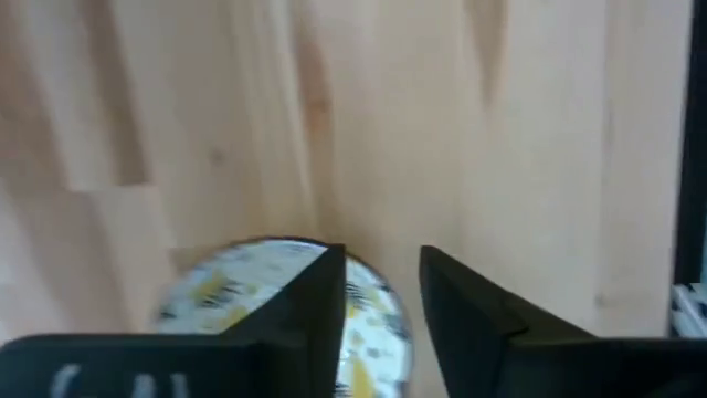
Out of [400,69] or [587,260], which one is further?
[587,260]

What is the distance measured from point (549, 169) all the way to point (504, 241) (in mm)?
53

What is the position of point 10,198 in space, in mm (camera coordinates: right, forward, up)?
(-196, 201, 2)

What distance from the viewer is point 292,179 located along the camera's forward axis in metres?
0.211

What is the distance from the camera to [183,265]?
215 mm

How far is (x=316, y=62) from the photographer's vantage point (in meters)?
0.202

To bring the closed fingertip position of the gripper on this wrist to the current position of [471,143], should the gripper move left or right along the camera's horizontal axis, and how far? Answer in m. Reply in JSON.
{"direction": "right", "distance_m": 0.059}

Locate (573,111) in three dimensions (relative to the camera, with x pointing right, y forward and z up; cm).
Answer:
(13.3, 21.7, 5.5)

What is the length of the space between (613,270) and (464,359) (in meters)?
0.221

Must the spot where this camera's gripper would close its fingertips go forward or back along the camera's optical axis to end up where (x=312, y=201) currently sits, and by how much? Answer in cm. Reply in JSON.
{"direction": "forward", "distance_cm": 10.5}

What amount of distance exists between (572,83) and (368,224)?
15.0 centimetres

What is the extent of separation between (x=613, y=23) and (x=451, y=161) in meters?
0.126

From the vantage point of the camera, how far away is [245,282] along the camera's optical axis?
0.216 metres

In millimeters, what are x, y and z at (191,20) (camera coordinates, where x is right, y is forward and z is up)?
(-90, 194, 99)

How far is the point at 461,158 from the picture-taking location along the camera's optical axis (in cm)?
21.7

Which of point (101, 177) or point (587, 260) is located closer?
point (101, 177)

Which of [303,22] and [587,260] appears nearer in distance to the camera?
[303,22]

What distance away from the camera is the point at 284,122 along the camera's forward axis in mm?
206

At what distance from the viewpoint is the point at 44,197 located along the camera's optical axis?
20.2cm

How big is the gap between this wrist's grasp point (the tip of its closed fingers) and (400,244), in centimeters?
11.5

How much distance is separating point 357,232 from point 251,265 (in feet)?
0.220

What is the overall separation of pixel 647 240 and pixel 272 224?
0.245m

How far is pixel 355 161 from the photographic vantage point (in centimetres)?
21.2

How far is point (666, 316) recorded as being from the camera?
24.5cm

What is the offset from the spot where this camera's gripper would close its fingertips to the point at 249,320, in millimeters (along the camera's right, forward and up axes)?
(-28, -49, -1)
